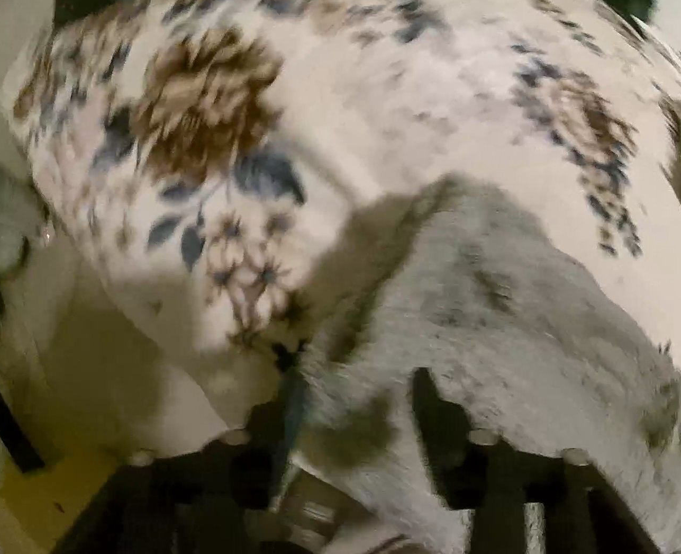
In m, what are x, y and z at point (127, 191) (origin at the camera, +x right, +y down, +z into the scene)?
(-0.180, -0.073, 0.227)

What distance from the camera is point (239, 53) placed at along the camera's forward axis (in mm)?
227

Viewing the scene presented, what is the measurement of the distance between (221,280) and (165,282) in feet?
0.152

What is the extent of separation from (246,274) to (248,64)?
17.9 cm

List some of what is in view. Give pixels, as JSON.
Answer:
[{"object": "fuzzy grey pants", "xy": [511, 313]}]

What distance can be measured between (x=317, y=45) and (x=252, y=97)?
7.3 centimetres

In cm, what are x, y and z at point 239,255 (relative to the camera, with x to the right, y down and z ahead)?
(-7.1, -1.5, 22.2)

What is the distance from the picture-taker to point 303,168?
228 mm

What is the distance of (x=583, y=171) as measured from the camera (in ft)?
0.730

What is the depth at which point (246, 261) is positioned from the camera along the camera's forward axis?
221 millimetres

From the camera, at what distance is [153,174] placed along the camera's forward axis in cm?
23.0

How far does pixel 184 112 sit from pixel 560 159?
32.7cm

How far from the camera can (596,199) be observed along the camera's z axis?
0.719 feet

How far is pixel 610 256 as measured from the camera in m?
0.212

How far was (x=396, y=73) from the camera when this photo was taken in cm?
22.5
